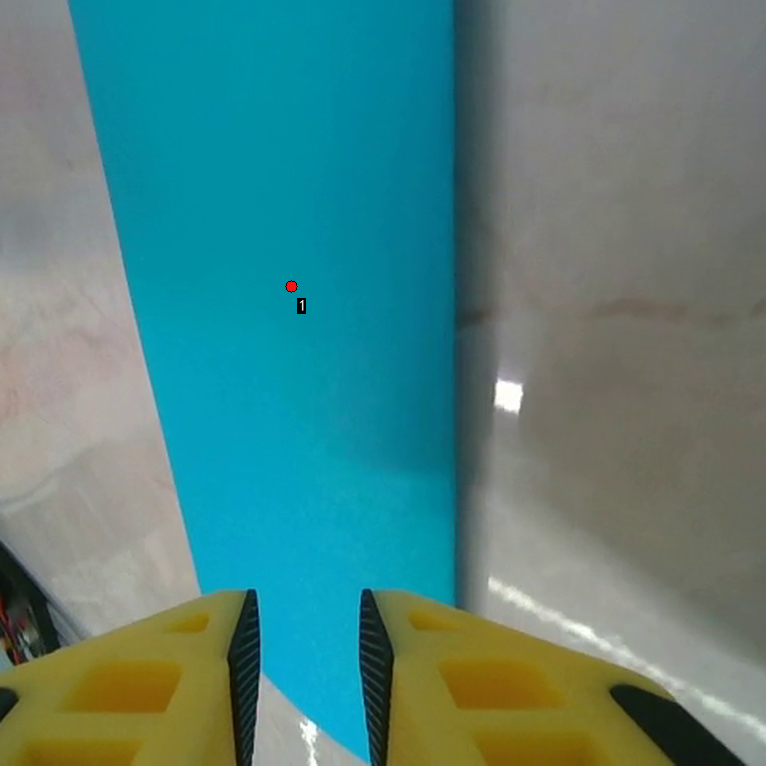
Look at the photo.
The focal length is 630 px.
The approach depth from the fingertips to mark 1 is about 5 cm.
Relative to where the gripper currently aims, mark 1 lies 0 cm left and 4 cm up.
